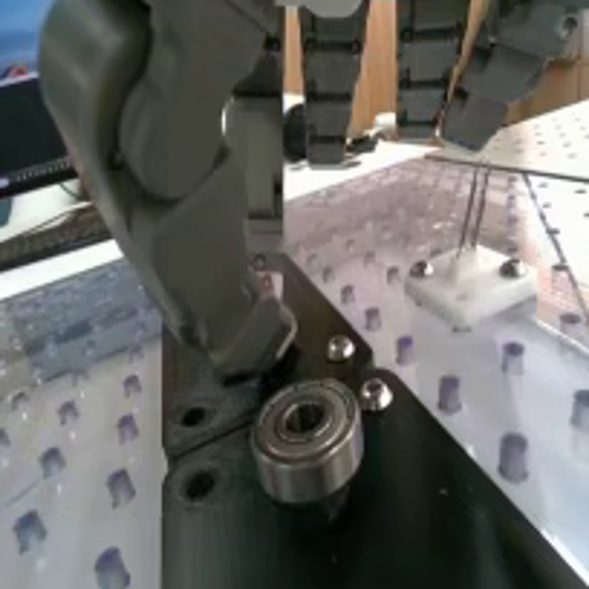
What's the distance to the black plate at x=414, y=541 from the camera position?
Somewhere near 7.6cm.

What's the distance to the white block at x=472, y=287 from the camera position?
Somewhere near 15.0cm.

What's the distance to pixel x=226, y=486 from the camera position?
Somewhere near 9.9cm.

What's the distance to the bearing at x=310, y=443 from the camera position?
Somewhere near 8.0cm.

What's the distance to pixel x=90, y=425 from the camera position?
Somewhere near 15.2cm.

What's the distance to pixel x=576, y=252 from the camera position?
Somewhere near 16.7cm.

